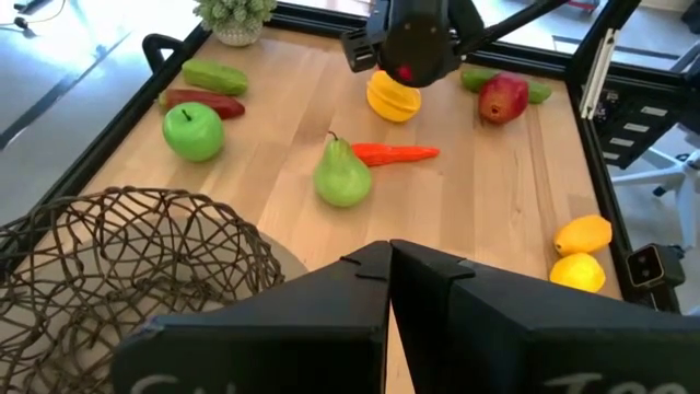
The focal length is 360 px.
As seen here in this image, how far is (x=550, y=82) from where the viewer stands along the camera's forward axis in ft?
2.62

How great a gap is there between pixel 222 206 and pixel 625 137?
100.1 centimetres

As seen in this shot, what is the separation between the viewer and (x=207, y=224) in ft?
1.47

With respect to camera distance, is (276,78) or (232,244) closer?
(232,244)

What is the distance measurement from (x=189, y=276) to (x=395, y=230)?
0.27 metres

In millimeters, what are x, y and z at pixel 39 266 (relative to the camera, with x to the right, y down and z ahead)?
(-312, 67, 350)

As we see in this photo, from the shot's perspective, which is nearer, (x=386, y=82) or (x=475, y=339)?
(x=475, y=339)

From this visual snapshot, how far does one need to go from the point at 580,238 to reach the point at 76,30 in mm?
2892

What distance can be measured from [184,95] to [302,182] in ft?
0.77

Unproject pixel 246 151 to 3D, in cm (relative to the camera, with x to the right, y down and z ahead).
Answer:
(-16.3, -7.3, 54.5)

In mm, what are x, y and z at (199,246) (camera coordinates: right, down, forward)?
(-181, 56, 417)

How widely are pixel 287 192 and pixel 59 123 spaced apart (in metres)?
1.82

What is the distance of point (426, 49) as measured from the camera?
357 millimetres

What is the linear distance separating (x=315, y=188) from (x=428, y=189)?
0.567 feet

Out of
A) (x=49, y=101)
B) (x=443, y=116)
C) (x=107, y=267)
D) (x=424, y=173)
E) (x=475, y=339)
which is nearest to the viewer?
(x=475, y=339)

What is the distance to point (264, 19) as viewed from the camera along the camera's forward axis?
0.69 metres

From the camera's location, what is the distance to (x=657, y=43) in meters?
3.12

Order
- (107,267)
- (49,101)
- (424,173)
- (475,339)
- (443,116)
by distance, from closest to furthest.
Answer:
(475,339), (107,267), (424,173), (443,116), (49,101)

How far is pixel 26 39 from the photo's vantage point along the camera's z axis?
2.07 m

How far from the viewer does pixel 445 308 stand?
0.215 feet

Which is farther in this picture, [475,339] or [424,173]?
[424,173]

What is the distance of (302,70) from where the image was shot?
70.0 cm

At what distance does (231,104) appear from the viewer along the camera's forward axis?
569 millimetres
